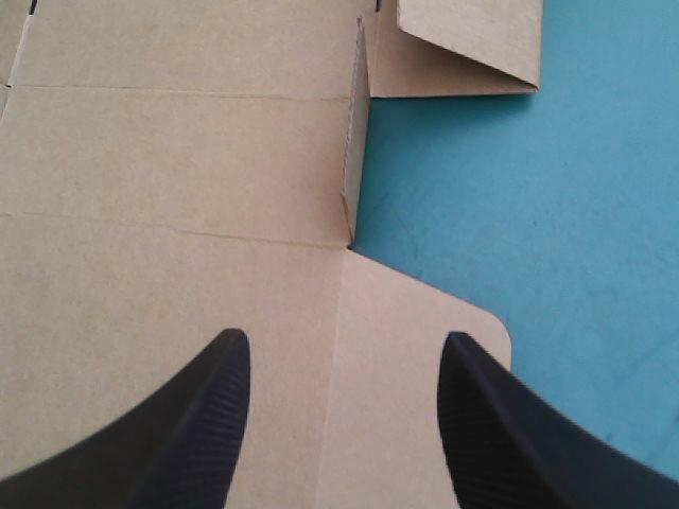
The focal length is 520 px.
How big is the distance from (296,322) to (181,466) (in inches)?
9.74

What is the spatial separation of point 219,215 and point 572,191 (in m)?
0.219

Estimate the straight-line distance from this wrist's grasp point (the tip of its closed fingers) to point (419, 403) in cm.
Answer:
19.3

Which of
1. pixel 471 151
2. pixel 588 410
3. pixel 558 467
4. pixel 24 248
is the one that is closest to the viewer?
pixel 558 467

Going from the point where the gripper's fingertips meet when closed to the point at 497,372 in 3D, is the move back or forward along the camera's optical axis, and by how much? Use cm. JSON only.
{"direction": "back", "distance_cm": 2.4}

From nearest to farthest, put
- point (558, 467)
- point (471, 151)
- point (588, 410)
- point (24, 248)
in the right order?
point (558, 467) → point (588, 410) → point (471, 151) → point (24, 248)

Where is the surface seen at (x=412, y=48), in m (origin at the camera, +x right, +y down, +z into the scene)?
(0.048, -0.118, 0.342)

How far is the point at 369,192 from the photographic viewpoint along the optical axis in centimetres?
33.0

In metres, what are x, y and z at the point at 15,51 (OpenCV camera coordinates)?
(-0.252, -0.140, 0.413)

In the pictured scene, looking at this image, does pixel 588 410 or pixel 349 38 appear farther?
pixel 349 38

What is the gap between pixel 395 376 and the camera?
0.304 m

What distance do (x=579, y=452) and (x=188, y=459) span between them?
5.7 cm

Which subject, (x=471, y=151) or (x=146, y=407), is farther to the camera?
(x=471, y=151)

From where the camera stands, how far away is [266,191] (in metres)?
0.344

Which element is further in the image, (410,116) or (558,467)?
(410,116)

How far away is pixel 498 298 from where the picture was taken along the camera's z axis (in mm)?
301

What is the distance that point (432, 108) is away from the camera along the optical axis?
1.092ft

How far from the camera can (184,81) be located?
0.375 meters

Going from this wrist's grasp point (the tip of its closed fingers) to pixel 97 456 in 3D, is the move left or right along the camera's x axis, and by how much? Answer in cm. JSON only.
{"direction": "left", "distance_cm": 3.3}

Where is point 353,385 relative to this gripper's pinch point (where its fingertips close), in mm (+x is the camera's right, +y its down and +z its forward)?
(8, 59, 185)

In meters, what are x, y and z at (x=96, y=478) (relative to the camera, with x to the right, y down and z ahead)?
(-0.029, 0.030, 0.064)

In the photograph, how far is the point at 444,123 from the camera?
0.329 meters

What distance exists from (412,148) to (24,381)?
298 mm

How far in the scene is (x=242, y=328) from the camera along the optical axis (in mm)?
329

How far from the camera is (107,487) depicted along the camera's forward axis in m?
0.062

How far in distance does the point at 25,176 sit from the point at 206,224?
149mm

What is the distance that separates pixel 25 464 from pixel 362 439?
220 mm
